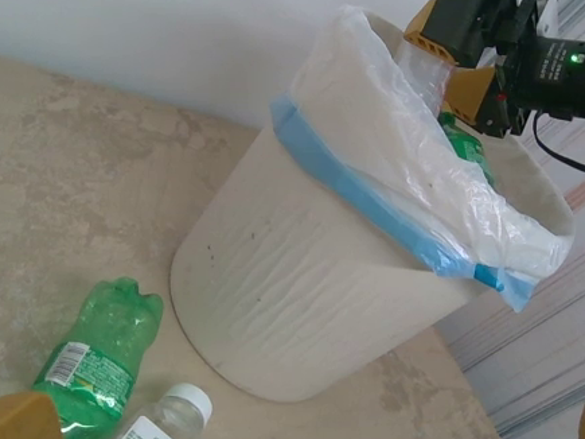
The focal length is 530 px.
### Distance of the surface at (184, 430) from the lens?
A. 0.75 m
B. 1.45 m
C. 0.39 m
C

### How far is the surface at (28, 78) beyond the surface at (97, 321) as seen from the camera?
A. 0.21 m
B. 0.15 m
A

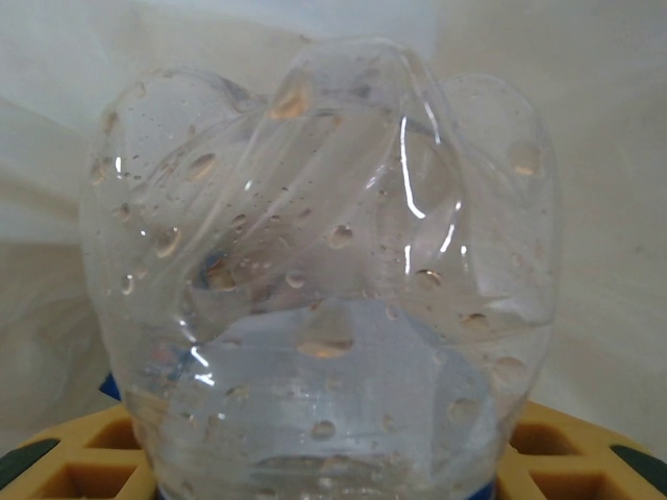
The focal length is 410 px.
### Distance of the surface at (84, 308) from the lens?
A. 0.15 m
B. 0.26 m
B

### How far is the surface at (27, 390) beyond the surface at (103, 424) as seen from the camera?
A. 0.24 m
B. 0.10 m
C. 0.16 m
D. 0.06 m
C

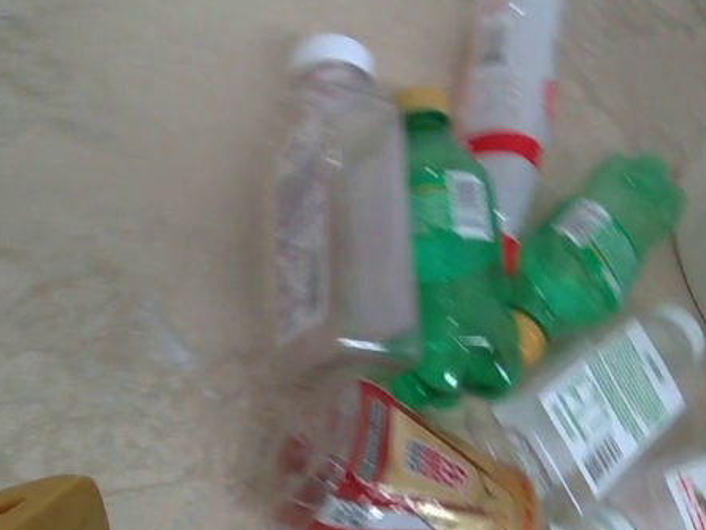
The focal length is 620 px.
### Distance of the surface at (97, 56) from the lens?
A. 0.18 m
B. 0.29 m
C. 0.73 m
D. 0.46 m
B

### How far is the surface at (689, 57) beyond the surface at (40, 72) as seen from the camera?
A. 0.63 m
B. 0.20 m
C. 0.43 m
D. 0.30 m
D

